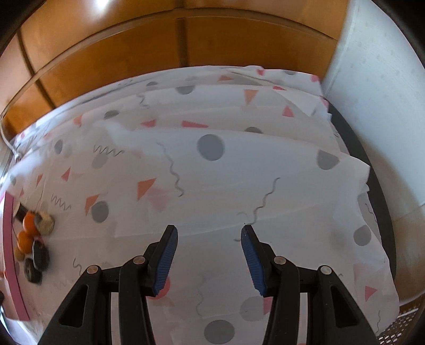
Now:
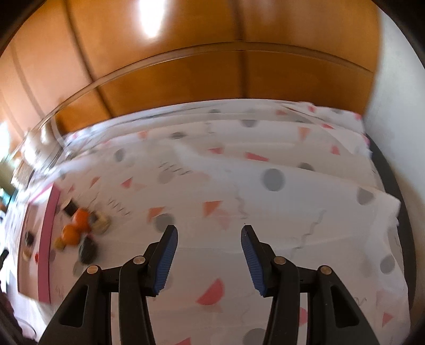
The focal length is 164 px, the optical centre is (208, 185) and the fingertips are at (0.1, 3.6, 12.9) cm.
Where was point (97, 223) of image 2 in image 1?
[42, 224]
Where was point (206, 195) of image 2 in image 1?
[139, 174]
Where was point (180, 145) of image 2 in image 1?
[112, 123]
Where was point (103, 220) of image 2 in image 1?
[46, 220]
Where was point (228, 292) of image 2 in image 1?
[174, 282]
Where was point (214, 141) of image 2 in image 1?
[147, 113]
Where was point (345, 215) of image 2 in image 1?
[305, 183]
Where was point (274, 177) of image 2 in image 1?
[213, 143]
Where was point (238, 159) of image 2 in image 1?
[172, 129]
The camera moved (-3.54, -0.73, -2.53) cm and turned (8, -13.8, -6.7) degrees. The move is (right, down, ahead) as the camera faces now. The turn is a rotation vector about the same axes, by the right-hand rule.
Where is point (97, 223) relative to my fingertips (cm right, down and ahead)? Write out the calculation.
Same point in image 1: (42, 224)
Lens distortion: too large to triangulate
Depth by eye ≈ 20.8 cm
Right of the camera ≈ -17.4 cm
Down from the camera ≈ 6.0 cm
From the fingertips = (right, down, depth) − fingertips = (-17.4, 6.0, 20.8) − (0.1, 3.6, 12.9) = (-17.5, 2.4, 7.9) cm
Between the fingers? no
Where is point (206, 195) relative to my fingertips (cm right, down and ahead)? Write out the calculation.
Same point in image 1: (139, 174)
Lens distortion: too large to triangulate
Depth by eye ≈ 23.9 cm
Right of the camera = (x − centre x) × depth ÷ focal length = (206 − 208) × 23.9 ÷ 164 = -0.3 cm
Down from the camera = (y − centre y) × depth ÷ focal length = (195 − 185) × 23.9 ÷ 164 = 1.5 cm
From the fingertips = (right, down, depth) − fingertips = (-0.3, 1.5, 23.9) − (0.1, 3.6, 12.9) = (-0.4, -2.1, 11.0) cm
Between the fingers? no
